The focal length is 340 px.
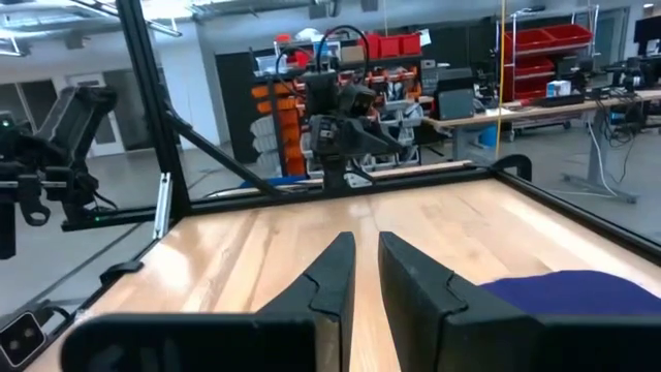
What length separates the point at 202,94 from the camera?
195.86 inches

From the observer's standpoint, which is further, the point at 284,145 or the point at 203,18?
the point at 203,18

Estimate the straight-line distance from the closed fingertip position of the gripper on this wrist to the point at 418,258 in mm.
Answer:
29

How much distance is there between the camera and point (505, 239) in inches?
19.29

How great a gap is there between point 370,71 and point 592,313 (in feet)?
7.036

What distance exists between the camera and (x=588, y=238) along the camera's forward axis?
1.522ft

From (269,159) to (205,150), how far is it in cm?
219.6

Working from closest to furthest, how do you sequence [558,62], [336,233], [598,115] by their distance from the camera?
[336,233] → [598,115] → [558,62]

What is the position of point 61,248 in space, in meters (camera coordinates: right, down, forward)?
(-2.432, 0.549, 2.954)

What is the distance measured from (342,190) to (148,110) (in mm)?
445

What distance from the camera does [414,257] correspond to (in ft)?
0.272

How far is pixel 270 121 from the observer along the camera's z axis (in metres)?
2.743

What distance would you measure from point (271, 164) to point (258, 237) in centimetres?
235.7

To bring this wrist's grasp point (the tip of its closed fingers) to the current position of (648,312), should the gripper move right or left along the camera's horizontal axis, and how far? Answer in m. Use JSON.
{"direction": "right", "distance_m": 0.294}

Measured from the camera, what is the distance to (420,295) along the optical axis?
0.221ft

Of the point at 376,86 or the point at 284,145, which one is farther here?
the point at 284,145

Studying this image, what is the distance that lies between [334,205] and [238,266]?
0.892 feet

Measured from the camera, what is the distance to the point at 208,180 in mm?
3884

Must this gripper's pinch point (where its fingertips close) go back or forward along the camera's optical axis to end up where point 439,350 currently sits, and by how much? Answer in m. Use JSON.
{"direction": "back", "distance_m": 0.049}

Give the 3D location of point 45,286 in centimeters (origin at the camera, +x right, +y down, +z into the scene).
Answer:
(-203.1, 70.5, 233.3)

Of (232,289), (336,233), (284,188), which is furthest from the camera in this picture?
(284,188)

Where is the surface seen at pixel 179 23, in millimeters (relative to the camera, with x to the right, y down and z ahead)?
(-2209, -2371, 4764)

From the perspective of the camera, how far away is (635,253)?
41.4 cm

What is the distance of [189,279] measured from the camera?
19.35 inches

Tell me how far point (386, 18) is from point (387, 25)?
9.6 centimetres

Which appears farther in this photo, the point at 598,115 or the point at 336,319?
the point at 598,115

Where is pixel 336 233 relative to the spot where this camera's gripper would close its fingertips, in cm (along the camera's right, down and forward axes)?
(-0.3, 6.2, 47.7)
